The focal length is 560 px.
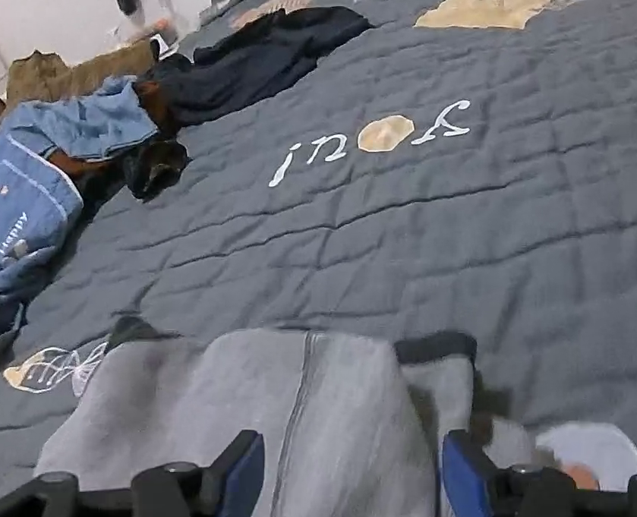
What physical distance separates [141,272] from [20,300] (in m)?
0.180

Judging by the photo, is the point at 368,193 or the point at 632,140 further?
the point at 368,193

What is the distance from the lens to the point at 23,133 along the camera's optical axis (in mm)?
777

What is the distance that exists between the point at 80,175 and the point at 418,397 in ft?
2.107

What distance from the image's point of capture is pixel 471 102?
0.525 meters

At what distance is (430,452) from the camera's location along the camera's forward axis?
20.8 centimetres

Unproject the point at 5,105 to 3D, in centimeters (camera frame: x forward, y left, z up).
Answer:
(113.7, 72.6, 36.8)

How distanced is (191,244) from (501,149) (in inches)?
11.46

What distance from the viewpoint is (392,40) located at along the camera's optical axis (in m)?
0.780

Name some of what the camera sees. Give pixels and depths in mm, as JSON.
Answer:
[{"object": "grey quilted bedspread", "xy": [551, 195], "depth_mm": 370}, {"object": "dark navy garment", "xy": [255, 58], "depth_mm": 913}]

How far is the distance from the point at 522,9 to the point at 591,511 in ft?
2.585

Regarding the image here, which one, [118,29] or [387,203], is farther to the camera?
[118,29]

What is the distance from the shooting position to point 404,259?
0.387 m

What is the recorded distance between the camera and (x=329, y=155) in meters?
0.550

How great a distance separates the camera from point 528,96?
0.490 m

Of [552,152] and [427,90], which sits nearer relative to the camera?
[552,152]

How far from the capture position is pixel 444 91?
567mm

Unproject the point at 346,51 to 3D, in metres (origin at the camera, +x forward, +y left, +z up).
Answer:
(0.824, -0.039, 0.317)
